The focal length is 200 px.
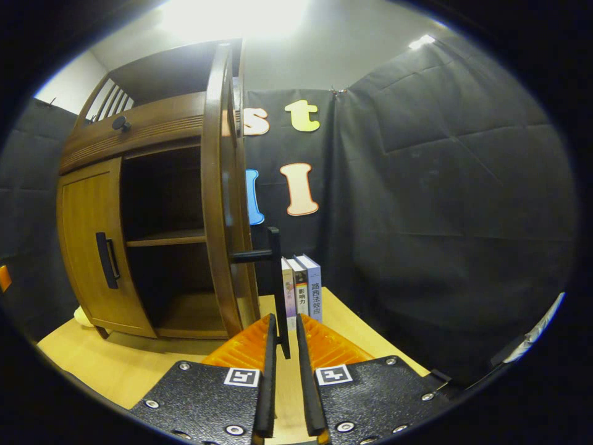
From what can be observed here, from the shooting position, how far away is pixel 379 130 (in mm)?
716

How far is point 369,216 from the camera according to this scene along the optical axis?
0.779 meters

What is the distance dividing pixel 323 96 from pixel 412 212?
3.447ft

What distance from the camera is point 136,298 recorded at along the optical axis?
0.310 metres

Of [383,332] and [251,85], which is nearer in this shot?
[383,332]

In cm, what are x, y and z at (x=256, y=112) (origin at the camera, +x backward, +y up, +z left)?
(-100.6, 75.1, 22.9)

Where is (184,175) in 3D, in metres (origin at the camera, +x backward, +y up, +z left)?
(-0.614, 0.197, 0.400)

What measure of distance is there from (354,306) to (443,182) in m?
0.720

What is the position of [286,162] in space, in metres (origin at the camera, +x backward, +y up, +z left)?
(-1.036, 0.373, 0.048)

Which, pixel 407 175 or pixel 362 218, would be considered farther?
pixel 362 218

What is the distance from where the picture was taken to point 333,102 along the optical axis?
106.6cm

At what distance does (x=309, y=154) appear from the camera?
104.9cm

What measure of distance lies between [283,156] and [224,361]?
108.0cm

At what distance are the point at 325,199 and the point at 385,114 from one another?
59.6 centimetres

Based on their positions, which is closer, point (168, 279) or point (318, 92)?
point (168, 279)

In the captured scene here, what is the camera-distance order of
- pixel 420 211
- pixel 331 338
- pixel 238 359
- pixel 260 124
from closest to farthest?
pixel 238 359 < pixel 331 338 < pixel 420 211 < pixel 260 124

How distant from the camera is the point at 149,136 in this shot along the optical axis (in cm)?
30.1

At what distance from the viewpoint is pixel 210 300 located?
0.592 m

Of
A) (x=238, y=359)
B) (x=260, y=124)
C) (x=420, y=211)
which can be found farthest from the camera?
(x=260, y=124)

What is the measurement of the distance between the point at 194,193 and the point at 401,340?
3.255ft

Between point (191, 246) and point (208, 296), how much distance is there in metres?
0.220

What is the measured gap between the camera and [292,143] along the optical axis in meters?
1.037

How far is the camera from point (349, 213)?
0.897 metres
